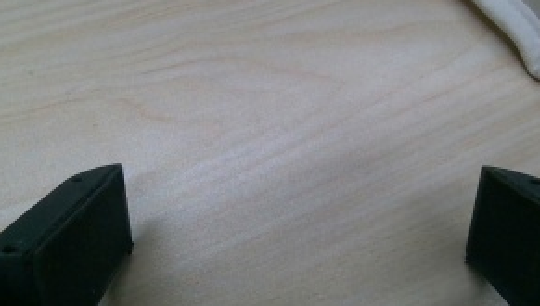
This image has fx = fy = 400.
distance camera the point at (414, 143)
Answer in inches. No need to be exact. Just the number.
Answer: 5
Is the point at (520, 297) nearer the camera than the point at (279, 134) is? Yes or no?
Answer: yes
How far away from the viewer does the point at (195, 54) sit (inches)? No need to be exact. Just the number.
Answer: 5
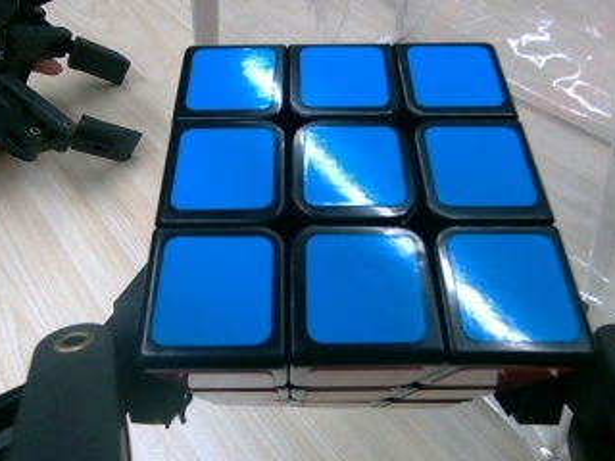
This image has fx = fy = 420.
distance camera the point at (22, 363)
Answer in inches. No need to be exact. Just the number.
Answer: 8
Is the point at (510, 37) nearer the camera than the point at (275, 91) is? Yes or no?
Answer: no
